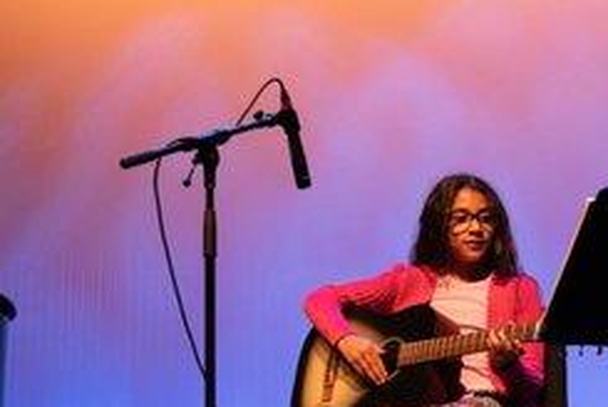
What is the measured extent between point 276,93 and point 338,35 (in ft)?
0.82

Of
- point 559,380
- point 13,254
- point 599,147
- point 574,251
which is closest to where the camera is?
point 574,251

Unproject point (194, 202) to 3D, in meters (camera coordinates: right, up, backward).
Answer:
(-0.32, 0.00, -4.34)

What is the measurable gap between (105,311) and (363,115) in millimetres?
971

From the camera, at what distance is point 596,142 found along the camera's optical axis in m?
3.84

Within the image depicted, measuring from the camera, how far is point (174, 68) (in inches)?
175

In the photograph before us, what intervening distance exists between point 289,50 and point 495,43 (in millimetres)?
634

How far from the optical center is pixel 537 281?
3.51 meters

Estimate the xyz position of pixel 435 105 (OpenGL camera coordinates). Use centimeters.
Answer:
(37, 28, -406)

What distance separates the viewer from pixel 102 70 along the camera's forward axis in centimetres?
456

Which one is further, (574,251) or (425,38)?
(425,38)

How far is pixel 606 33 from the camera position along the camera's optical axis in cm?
388

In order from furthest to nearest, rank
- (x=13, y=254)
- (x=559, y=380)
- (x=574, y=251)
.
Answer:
(x=13, y=254)
(x=559, y=380)
(x=574, y=251)

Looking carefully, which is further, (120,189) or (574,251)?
(120,189)

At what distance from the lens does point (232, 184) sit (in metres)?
4.29

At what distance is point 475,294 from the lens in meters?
3.42

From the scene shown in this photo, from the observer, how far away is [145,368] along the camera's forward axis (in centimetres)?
428

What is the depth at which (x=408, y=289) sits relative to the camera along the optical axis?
3434 mm

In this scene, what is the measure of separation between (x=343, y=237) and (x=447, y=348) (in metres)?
1.04

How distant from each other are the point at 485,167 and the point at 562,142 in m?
0.22

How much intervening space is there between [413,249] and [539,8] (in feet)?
2.83

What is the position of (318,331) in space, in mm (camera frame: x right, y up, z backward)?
(34, -292, -3320)
